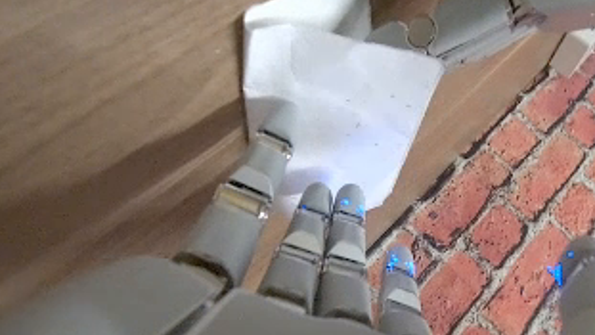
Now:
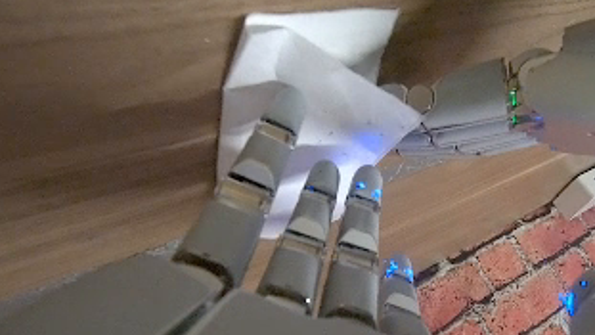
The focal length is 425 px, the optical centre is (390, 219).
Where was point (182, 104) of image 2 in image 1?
[212, 115]
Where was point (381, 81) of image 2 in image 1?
[376, 23]
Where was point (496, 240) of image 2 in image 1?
[503, 120]
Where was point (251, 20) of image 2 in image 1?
[249, 16]
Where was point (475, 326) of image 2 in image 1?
[502, 209]
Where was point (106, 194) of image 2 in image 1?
[169, 216]
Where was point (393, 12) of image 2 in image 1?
out of view
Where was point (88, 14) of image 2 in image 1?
[119, 72]
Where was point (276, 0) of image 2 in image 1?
out of view
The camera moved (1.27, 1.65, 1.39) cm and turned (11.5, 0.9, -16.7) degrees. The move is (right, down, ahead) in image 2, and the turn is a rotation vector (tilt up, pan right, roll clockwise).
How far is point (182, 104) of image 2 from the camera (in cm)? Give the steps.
Match in image 1: (212, 115)
Lens distortion: small, but non-square pixels can throw off triangulation
Depth by eye ≈ 15.8 cm
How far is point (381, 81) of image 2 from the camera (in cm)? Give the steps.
Match in image 1: (376, 23)
Lens distortion: small, but non-square pixels can throw off triangulation
Depth by eye ≈ 21.7 cm
